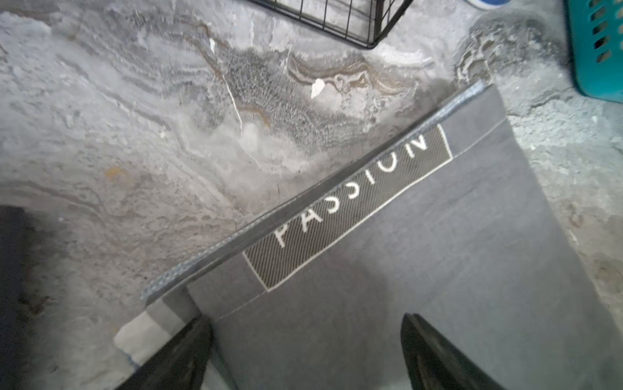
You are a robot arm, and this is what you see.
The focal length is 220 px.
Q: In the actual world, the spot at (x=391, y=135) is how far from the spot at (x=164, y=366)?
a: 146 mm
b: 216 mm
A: a
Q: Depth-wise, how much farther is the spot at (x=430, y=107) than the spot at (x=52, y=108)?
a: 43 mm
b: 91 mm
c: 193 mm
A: a
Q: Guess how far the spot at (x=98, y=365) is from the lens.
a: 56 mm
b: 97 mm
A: b
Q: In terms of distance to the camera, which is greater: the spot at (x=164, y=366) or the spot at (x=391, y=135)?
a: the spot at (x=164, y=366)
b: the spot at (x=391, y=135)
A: b
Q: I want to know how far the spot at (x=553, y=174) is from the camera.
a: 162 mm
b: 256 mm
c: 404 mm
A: a
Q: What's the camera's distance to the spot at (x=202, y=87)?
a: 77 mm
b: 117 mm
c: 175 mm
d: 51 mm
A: b
